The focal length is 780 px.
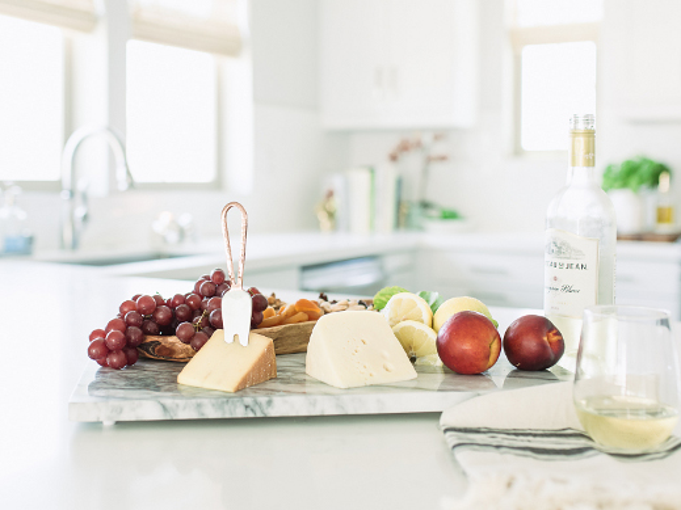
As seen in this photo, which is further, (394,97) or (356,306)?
(394,97)

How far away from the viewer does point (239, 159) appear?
3.72 m

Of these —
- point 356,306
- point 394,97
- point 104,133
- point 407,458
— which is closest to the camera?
point 407,458

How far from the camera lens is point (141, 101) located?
10.7 ft

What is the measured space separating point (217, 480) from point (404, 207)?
338cm

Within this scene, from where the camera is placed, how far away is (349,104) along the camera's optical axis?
13.2ft

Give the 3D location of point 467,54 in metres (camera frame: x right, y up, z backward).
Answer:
(0.62, 0.98, -3.82)

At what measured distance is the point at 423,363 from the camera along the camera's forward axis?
88 cm

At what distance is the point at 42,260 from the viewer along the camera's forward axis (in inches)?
96.8

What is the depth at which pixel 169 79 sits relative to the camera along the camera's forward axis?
3.43 meters

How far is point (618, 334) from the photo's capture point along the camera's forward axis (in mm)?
622

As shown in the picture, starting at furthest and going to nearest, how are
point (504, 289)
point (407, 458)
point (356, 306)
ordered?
point (504, 289) > point (356, 306) > point (407, 458)

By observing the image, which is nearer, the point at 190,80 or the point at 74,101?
the point at 74,101

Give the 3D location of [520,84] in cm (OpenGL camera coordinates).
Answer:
(93, 88, -404)

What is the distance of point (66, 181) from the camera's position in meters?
2.62

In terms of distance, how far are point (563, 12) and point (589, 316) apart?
356 centimetres

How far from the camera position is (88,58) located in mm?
2946

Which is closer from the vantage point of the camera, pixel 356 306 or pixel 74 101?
pixel 356 306

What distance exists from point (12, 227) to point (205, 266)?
2.08 ft

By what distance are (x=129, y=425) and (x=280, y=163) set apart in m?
3.20

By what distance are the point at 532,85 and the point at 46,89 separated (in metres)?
2.37

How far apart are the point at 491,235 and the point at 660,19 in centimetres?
116

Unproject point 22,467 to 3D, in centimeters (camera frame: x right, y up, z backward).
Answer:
(-26, -18, -64)
